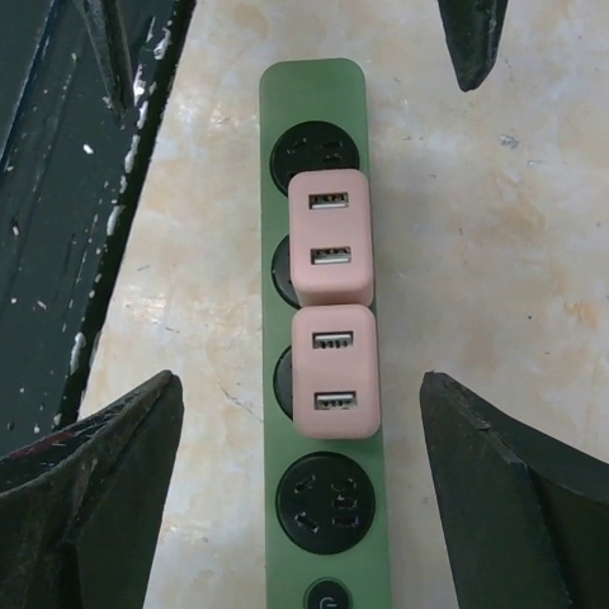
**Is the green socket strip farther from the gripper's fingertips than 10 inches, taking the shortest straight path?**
nope

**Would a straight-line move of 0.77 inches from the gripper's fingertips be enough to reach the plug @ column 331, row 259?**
nope

